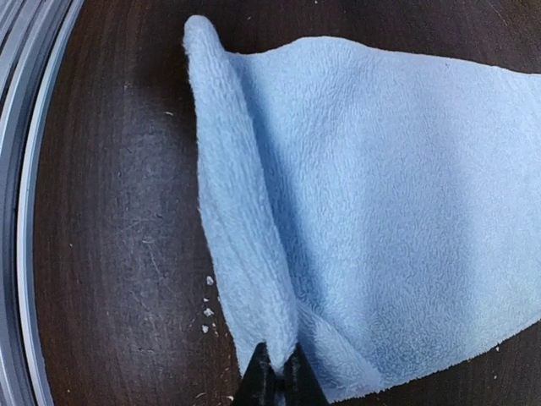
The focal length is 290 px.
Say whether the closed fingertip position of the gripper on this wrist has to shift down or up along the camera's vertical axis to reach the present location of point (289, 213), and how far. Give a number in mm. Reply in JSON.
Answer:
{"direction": "up", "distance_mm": 50}

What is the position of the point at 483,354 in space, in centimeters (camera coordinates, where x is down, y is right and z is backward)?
(9.4, 12.7, -12.5)

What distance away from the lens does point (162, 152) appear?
0.431ft

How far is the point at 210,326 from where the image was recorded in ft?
0.395

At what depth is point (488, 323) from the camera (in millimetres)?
114

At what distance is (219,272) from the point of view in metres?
0.107

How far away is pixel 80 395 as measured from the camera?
107mm

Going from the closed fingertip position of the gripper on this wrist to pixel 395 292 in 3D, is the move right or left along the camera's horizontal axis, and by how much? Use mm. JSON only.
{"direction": "right", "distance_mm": 51}

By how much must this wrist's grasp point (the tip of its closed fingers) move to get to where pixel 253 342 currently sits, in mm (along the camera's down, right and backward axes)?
(-2, -10, -6)

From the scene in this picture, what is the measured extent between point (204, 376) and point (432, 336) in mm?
109

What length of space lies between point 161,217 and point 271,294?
0.218ft

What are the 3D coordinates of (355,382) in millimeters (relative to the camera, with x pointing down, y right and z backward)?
(76, 34, -100)

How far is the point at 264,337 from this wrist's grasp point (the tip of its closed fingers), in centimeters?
1.0

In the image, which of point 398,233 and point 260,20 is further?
point 260,20

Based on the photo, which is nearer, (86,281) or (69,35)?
(86,281)

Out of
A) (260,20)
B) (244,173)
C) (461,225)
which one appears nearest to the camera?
(244,173)

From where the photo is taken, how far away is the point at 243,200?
0.101 m

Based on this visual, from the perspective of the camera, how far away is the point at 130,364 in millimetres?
114

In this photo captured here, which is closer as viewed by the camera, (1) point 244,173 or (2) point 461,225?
(1) point 244,173

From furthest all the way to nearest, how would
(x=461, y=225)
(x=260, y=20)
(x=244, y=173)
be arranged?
(x=260, y=20), (x=461, y=225), (x=244, y=173)

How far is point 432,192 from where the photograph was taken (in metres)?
0.125

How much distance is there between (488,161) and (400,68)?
0.239ft

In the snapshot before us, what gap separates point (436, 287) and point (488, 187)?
0.215ft

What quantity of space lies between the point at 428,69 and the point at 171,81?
144 millimetres

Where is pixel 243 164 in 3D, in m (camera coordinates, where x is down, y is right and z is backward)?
(-0.013, -0.012, -0.104)

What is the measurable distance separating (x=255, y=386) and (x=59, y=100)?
17.9 centimetres

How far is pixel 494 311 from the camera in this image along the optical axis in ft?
0.377
